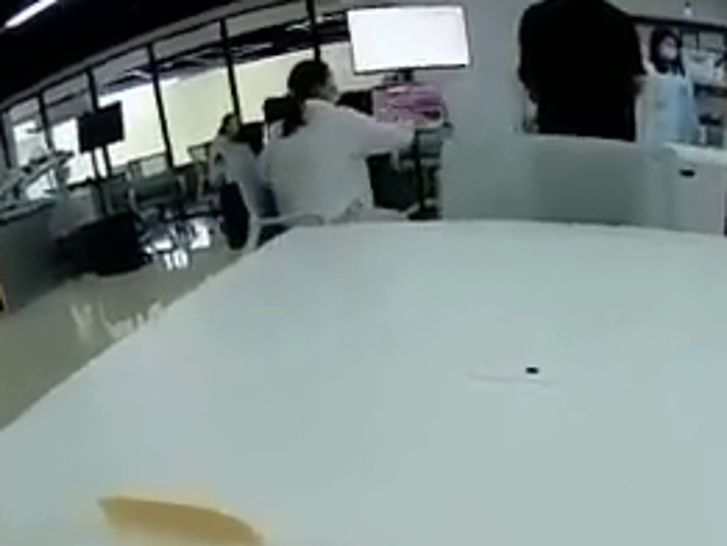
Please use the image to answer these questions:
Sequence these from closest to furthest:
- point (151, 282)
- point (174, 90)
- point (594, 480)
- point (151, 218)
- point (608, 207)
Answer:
1. point (594, 480)
2. point (608, 207)
3. point (151, 282)
4. point (151, 218)
5. point (174, 90)

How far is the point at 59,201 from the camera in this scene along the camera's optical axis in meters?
4.461

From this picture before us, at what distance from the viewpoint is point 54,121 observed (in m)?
5.564

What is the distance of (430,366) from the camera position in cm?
49.8

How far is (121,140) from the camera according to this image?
13.601 ft

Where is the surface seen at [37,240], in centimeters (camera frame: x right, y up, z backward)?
(-257.2, 42.0, -421.6)

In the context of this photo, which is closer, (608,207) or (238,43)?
(608,207)

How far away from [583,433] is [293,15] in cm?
518.3

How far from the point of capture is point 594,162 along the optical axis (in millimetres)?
1001

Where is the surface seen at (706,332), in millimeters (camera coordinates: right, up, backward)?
(341, -38, -515)

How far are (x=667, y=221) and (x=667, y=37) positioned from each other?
12.022 feet

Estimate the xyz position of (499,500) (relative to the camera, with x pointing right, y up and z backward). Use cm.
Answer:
(8.2, -13.1, -31.9)

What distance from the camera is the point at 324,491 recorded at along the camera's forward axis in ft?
1.136

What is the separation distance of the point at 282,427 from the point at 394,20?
8.804 ft

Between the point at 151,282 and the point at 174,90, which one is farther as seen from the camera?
the point at 174,90

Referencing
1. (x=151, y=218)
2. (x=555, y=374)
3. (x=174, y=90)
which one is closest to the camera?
(x=555, y=374)

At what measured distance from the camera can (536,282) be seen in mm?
684

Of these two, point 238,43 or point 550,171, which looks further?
point 238,43

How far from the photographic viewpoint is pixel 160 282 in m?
3.615

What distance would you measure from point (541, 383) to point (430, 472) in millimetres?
144

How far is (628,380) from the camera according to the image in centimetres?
44.0

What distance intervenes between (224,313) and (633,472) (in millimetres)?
523

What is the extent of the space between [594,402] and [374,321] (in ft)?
0.867
